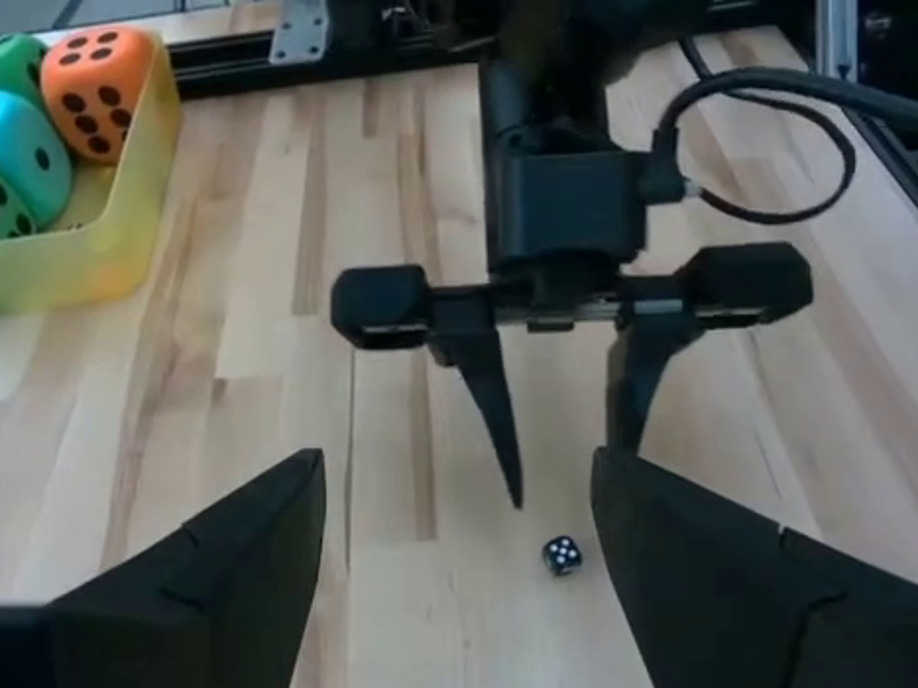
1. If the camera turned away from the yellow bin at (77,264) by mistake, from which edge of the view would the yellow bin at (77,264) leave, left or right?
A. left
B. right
A
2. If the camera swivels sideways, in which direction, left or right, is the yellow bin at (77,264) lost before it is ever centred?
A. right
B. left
A
